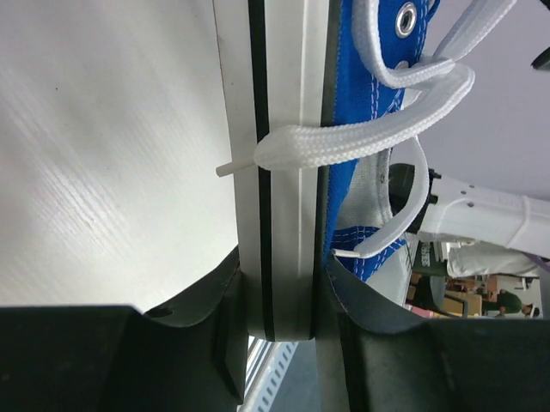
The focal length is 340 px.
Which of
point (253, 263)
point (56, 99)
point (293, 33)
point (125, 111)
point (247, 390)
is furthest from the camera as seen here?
point (247, 390)

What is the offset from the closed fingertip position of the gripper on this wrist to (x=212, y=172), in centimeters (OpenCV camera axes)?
(-6.4, -5.2, 16.8)

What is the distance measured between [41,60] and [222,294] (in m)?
0.199

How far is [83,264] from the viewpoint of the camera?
21.7 cm

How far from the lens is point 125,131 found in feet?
0.792

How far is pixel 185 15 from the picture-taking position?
28.6 centimetres

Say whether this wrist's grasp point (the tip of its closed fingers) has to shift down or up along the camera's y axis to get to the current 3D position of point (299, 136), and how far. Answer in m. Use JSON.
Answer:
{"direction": "up", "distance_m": 0.035}

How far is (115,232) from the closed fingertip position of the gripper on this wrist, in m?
0.145

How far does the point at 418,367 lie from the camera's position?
0.114ft

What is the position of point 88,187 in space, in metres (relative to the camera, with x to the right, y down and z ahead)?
(-0.126, -0.013, 0.220)

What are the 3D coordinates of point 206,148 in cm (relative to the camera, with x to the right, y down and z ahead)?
(-6.7, -5.4, 31.0)

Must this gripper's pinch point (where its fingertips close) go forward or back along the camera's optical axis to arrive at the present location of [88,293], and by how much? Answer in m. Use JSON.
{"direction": "forward", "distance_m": 0.071}

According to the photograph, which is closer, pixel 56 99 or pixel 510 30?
pixel 56 99

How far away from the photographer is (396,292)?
2.837ft

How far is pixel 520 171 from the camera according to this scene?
2.155 feet

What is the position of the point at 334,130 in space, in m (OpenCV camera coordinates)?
(0.013, -0.019, 0.082)

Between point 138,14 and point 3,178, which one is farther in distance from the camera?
point 138,14

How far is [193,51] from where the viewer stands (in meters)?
0.295

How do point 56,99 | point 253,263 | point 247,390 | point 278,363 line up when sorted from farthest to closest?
point 278,363 > point 247,390 > point 56,99 > point 253,263

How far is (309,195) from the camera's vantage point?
0.295ft

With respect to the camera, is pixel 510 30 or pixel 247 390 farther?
pixel 510 30

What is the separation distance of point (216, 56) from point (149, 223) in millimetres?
173

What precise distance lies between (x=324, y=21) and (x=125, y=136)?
0.209 metres

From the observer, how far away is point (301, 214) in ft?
0.302

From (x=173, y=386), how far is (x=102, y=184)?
0.211 meters

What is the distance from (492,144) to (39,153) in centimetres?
72.3

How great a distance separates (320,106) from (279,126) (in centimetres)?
1.1
